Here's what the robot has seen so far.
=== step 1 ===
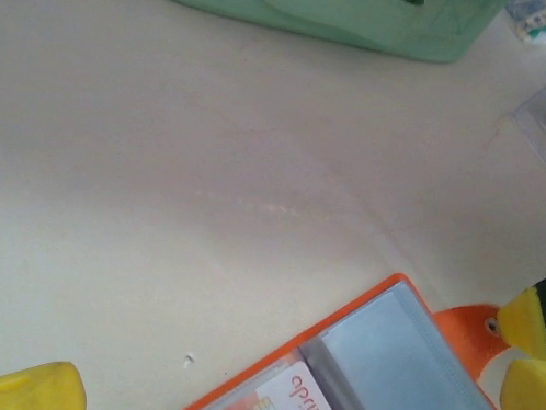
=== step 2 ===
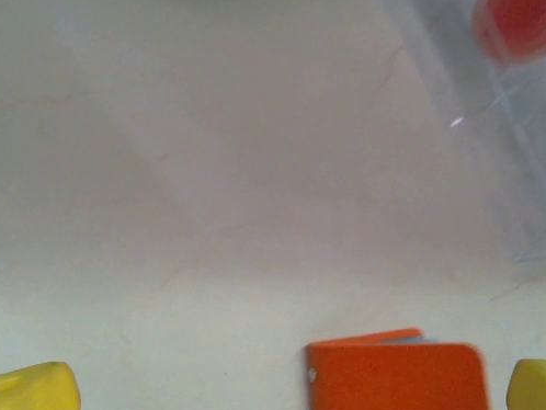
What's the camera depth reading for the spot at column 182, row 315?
The spot at column 182, row 315 appears at a camera distance of 18.7 cm.
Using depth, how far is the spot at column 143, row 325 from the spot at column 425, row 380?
The straight-line distance between the spot at column 143, row 325 and the spot at column 425, row 380 is 12.2 cm.
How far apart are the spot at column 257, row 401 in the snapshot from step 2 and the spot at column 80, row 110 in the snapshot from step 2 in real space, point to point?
Going straight from the spot at column 257, row 401 in the snapshot from step 2 to the spot at column 80, row 110 in the snapshot from step 2 covers 15.0 cm.
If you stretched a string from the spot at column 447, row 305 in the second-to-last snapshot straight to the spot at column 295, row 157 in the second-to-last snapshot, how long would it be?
As the crow flies, the spot at column 447, row 305 in the second-to-last snapshot to the spot at column 295, row 157 in the second-to-last snapshot is 12.4 cm.
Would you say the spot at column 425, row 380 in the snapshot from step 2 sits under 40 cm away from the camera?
yes
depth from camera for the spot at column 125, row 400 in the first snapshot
Seen from the camera, the spot at column 125, row 400 in the first snapshot lies at a depth of 18.6 cm.
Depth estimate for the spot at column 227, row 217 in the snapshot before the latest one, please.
The image puts the spot at column 227, row 217 in the snapshot before the latest one at a depth of 23.4 cm.
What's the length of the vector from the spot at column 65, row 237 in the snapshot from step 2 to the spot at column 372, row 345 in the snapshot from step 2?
Measured in 3D, the distance from the spot at column 65, row 237 in the snapshot from step 2 to the spot at column 372, row 345 in the snapshot from step 2 is 13.9 cm.
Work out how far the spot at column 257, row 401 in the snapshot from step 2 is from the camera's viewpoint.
From the lens, the spot at column 257, row 401 in the snapshot from step 2 is about 19.1 cm away.
